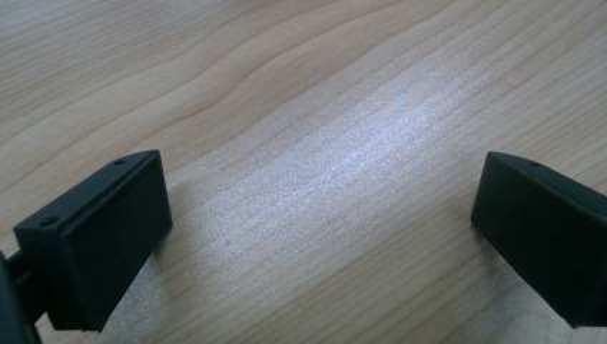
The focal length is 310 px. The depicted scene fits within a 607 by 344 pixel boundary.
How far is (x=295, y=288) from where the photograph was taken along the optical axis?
0.287ft

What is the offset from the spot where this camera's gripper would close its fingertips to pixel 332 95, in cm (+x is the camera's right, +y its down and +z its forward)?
(0.0, -3.4, 0.0)

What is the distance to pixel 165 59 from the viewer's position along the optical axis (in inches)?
4.61

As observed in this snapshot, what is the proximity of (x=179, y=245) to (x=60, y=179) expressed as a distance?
0.05m

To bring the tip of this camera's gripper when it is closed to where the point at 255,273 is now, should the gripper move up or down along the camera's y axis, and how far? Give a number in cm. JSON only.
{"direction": "down", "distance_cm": 2.2}

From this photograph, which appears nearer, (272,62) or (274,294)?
(274,294)

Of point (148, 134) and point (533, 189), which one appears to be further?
point (148, 134)

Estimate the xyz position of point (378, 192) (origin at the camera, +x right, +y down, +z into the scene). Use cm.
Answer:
(2.4, 0.7, 9.9)

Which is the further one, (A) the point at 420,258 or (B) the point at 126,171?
(A) the point at 420,258

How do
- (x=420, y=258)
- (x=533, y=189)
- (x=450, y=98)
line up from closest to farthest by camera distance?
(x=533, y=189), (x=420, y=258), (x=450, y=98)

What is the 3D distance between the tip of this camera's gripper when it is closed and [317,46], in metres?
0.06

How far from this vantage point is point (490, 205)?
0.08 metres

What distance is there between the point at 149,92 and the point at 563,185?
0.406 ft

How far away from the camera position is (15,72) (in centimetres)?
11.4

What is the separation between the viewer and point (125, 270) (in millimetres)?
67

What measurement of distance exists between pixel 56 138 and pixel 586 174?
17.8 centimetres

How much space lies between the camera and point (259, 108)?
4.32 inches

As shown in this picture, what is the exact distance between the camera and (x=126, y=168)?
71 mm

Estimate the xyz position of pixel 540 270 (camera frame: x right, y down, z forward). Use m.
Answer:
(0.052, 0.021, 0.067)

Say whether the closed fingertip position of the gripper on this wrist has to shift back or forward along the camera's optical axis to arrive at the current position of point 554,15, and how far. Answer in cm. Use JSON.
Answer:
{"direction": "forward", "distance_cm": 1.8}

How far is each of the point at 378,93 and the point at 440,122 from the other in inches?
0.94

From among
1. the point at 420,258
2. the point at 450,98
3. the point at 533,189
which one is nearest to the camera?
the point at 533,189

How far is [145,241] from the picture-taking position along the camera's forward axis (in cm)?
7.3

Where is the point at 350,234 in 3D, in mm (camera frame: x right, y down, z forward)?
(14, 19, 94)

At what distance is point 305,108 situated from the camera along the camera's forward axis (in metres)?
0.11

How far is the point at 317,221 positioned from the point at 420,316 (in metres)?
0.04

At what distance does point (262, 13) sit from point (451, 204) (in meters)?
0.10
